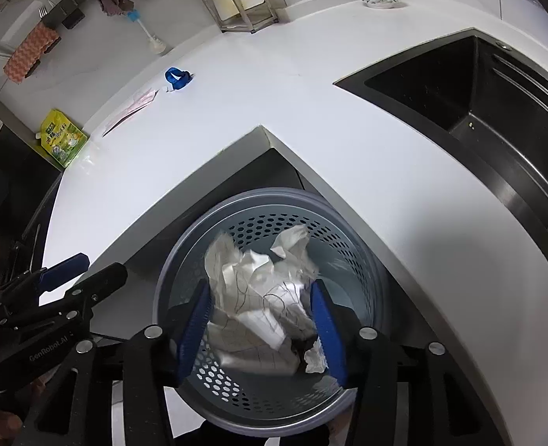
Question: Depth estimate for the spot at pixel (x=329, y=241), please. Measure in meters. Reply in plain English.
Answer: The depth of the spot at pixel (x=329, y=241) is 0.299 m.

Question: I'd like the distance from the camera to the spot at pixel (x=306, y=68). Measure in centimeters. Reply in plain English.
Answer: The depth of the spot at pixel (x=306, y=68) is 27.0 cm.

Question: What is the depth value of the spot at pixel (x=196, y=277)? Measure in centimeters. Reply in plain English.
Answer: The distance from the camera to the spot at pixel (x=196, y=277) is 31.5 cm.

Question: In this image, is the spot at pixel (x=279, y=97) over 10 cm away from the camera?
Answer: Yes

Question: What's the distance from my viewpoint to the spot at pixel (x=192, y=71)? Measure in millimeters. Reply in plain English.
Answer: The camera sees the spot at pixel (x=192, y=71) at a depth of 433 mm.

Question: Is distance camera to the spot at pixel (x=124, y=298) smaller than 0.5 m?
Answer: Yes

